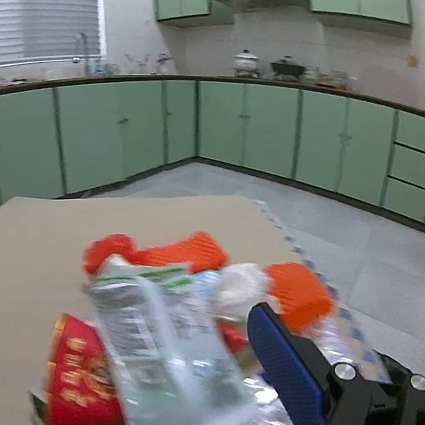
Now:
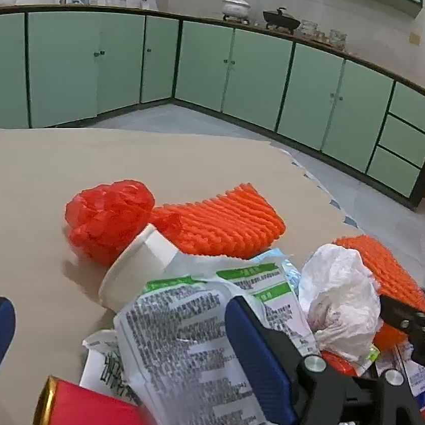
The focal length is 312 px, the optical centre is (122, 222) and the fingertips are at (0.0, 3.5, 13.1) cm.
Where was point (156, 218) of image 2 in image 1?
[132, 255]
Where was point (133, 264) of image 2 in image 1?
[102, 274]
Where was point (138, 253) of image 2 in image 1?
[106, 269]
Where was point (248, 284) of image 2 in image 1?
[160, 279]
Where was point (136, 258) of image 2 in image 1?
[105, 271]
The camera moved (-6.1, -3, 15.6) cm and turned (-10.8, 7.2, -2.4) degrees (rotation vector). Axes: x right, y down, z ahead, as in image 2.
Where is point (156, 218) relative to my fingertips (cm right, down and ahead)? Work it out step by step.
Same point in image 1: (132, 255)
Lens distortion: small
With the camera's turn undone = (132, 255) rotated by (10.8, -7.2, 2.4) degrees = (92, 196)
Disparity in x = 92 − 156 = -64 px
Pixels from centre = 92 − 122 = -30 px
Depth = (focal length × move right − pixels from centre × move ahead) / disparity = (312 × (-6.1) − (-30) × 15.6) / (-64) = (-1903.2 − (-468)) / (-64) = -1435.2 / (-64) = 22.4 cm
Right of the camera = (x − centre x) × depth / focal length = (156 − 122) × 22.4 / 312 = 2.4 cm
Down from the camera = (y − centre y) × depth / focal length = (218 − 222) × 22.4 / 312 = -0.3 cm
Offset = (right, down, depth) − fingertips = (2.4, -0.3, 22.4) − (0.0, 3.5, 13.1) = (2.4, -3.8, 9.3) cm
If I closed now, would that point be between the fingertips? no
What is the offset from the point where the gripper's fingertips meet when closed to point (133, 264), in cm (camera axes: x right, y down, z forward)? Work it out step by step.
Same point in image 1: (102, 274)
Lens distortion: small
With the camera's turn undone = (102, 274) rotated by (10.8, -7.2, 2.4) degrees = (62, 213)
Disparity in x = 62 − 133 = -71 px
Pixels from centre = 62 − 122 = -60 px
Depth = (focal length × move right − pixels from centre × move ahead) / disparity = (312 × (-6.1) − (-60) × 15.6) / (-71) = (-1903.2 − (-936)) / (-71) = -967.2 / (-71) = 13.6 cm
Right of the camera = (x − centre x) × depth / focal length = (133 − 122) × 13.6 / 312 = 0.5 cm
Down from the camera = (y − centre y) × depth / focal length = (264 − 222) × 13.6 / 312 = 1.8 cm
Offset = (right, down, depth) − fingertips = (0.5, 1.8, 13.6) − (0.0, 3.5, 13.1) = (0.5, -1.7, 0.5) cm
If I closed now, would that point be between the fingertips? maybe
